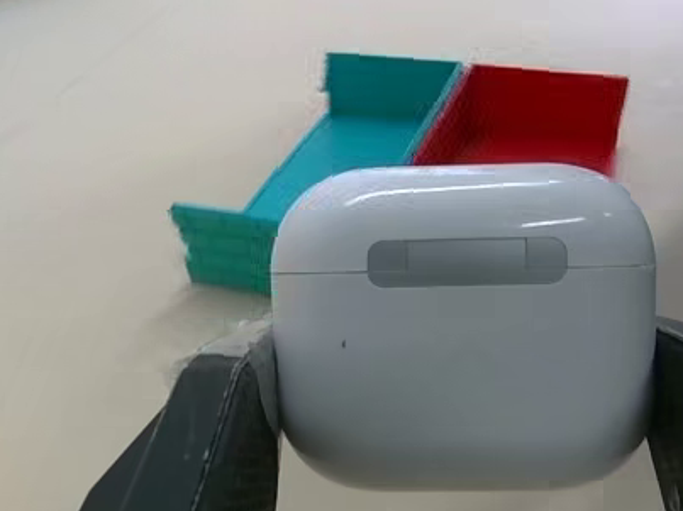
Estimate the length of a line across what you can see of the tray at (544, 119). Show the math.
True span ≈ 8.6 cm
Edges: (443, 114), (618, 124)
Span in pixels = √((618 − 443)² + (124 − 114)²) = 175 px
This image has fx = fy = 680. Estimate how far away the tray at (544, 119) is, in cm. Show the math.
Distance from the camera = focal length × true span ÷ span in pixels = 680 × 8.6 ÷ 175 = 33.4 cm
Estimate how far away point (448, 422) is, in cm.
8.8
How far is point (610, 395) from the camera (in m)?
0.085
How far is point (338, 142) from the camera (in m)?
0.362
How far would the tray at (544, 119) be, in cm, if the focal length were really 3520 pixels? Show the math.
Distance from the camera = focal length × true span ÷ span in pixels = 3520 × 8.6 ÷ 175 = 173.0 cm
